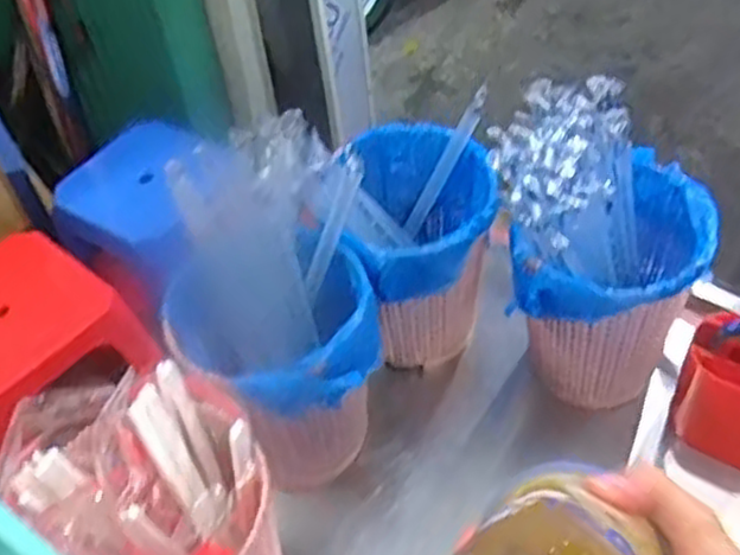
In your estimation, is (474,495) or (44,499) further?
(474,495)

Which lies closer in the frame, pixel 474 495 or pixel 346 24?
pixel 474 495

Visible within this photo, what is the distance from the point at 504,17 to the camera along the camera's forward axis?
2.36 metres

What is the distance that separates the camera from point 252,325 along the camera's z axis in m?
0.65

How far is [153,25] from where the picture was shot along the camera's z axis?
1.50 meters

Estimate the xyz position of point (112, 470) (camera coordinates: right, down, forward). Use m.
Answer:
(-0.154, 0.115, 0.526)

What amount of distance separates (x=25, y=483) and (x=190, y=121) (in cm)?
120.7

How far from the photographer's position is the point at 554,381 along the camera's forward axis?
2.367ft

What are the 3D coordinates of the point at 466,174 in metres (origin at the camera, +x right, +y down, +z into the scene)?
(0.080, -0.085, 0.711)

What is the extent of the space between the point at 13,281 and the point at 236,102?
50.0 centimetres

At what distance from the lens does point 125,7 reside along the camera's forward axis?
1.49m

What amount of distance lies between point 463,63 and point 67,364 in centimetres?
146.1

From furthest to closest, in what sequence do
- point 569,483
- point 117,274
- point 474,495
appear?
point 117,274, point 474,495, point 569,483

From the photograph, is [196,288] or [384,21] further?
[384,21]

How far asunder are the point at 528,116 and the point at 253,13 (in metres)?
1.02

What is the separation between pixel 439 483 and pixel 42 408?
1.139ft

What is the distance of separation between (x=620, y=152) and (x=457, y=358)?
10.29 inches

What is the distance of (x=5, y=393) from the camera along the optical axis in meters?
1.22

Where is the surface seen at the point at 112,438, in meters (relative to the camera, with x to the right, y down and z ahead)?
(-0.153, 0.096, 0.524)

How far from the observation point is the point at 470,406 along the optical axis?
75.5 cm

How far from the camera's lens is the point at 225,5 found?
4.817 ft

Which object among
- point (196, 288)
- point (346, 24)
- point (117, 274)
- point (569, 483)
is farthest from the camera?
point (346, 24)

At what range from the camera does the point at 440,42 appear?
2.32 m
